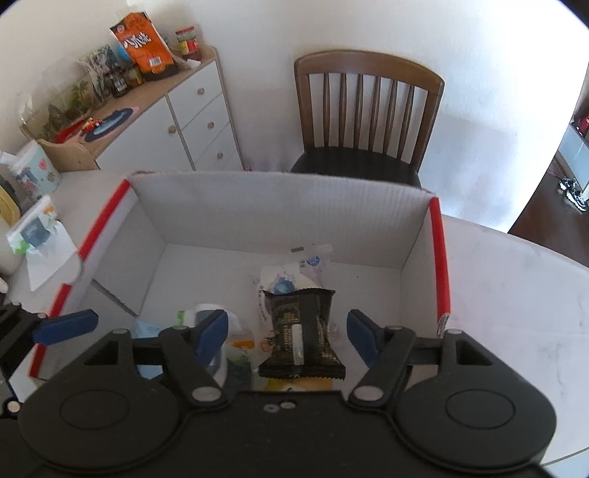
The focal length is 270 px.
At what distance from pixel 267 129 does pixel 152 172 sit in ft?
2.853

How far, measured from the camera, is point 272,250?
11.09 inches

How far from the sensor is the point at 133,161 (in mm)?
559

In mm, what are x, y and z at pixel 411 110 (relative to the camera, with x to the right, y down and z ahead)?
(382, -439, 714)

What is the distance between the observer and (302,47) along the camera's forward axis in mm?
686

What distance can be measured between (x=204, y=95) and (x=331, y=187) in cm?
78.9

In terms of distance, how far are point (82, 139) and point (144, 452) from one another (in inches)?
28.73

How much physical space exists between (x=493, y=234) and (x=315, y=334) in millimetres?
279

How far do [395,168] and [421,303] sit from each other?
0.777 meters

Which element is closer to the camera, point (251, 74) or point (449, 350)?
point (449, 350)

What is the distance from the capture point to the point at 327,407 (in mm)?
53

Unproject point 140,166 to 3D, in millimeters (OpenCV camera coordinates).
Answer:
(-369, -210, 588)

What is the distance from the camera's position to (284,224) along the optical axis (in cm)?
24.3

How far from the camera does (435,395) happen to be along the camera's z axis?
5.1 cm

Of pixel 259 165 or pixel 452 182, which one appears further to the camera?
pixel 259 165

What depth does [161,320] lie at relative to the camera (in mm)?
258

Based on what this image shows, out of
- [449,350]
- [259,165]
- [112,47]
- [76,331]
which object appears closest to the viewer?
[449,350]

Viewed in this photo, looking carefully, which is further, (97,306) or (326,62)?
(326,62)

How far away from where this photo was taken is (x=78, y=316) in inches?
5.86

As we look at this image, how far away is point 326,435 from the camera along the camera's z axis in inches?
1.75

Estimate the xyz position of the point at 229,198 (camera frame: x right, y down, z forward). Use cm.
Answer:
(-5.0, -4.5, 22.8)

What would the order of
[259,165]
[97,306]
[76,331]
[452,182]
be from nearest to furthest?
[76,331]
[97,306]
[452,182]
[259,165]

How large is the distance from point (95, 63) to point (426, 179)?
4.209 ft
